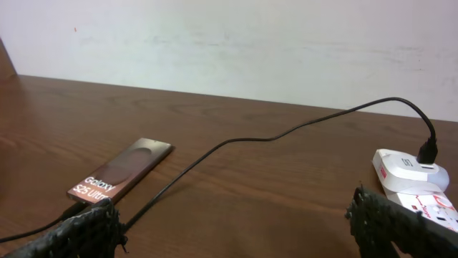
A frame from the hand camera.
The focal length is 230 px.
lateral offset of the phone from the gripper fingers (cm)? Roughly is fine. 17 cm to the left
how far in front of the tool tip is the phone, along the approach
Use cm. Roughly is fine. 22 cm
